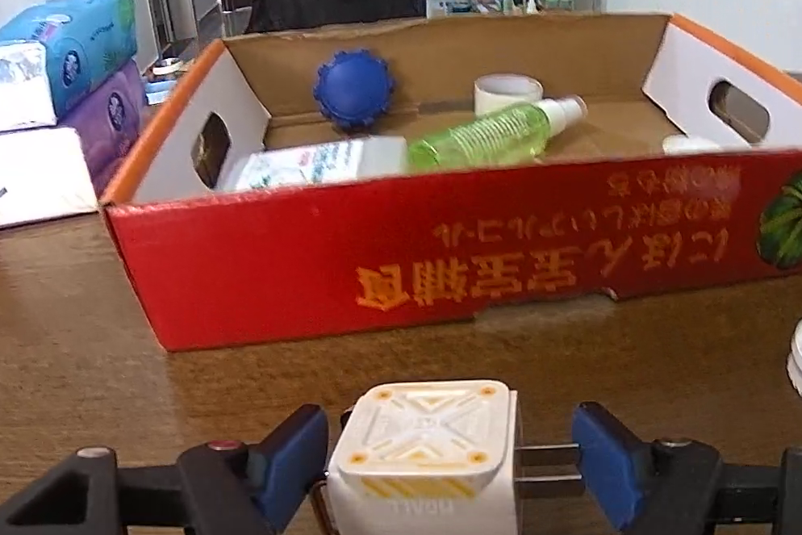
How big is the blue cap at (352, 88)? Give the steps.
True size ≈ 5.3 cm
Opposite edges: (326, 117), (381, 58)
Apparent size = √((381 − 326)² + (117 − 58)²) = 81 px
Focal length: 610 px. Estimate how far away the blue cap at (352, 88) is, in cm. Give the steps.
Distance from the camera = focal length × true size / apparent size = 610 × 5.3 / 81 = 39.9 cm
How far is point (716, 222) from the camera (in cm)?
23.1
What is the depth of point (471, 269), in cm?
22.5
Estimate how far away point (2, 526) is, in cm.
5.9
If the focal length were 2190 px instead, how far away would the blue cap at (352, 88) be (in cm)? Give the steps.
Distance from the camera = focal length × true size / apparent size = 2190 × 5.3 / 81 = 143.3 cm
